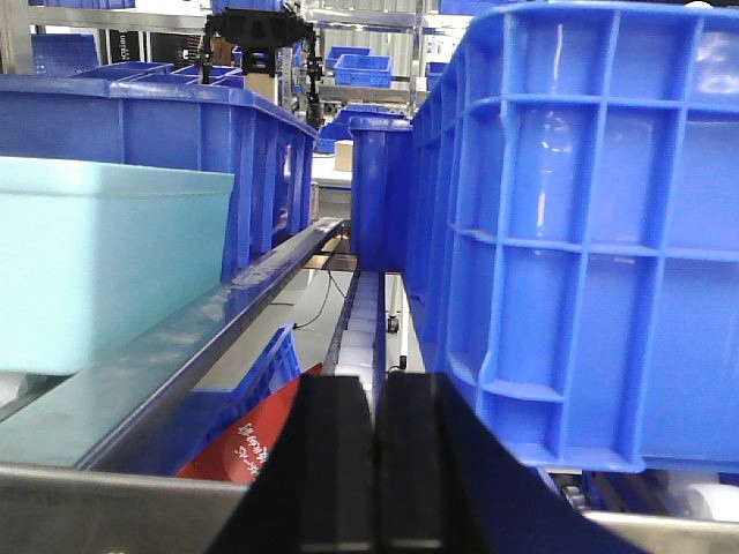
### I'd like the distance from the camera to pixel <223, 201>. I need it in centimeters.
Close to 47.7 centimeters.

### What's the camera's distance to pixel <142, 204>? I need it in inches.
The camera is 12.5 inches from pixel <142, 204>.

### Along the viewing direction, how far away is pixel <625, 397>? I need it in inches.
The camera is 8.8 inches from pixel <625, 397>.

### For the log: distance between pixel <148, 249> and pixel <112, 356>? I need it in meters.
0.077 meters

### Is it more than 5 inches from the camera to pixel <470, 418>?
no

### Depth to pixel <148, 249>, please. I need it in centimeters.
Roughly 33.4 centimeters.

